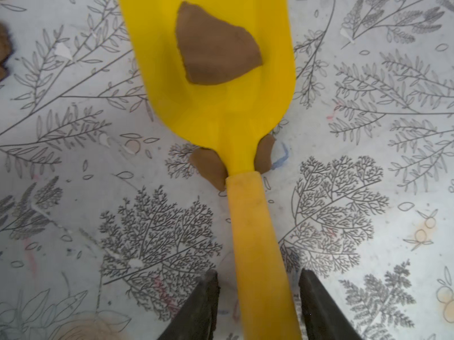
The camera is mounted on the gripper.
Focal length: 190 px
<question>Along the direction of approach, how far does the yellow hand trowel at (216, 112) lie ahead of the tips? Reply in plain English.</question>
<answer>3.1cm along the approach axis.</answer>
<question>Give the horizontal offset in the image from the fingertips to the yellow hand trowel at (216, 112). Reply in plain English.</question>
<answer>Best guess: 1.9cm left.</answer>
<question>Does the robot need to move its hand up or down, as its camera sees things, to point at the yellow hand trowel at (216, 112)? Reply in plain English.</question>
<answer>It has to go up to point at the yellow hand trowel at (216, 112).</answer>
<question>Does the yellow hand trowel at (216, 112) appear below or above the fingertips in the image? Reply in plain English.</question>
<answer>The yellow hand trowel at (216, 112) appears above the fingertips in the image.</answer>
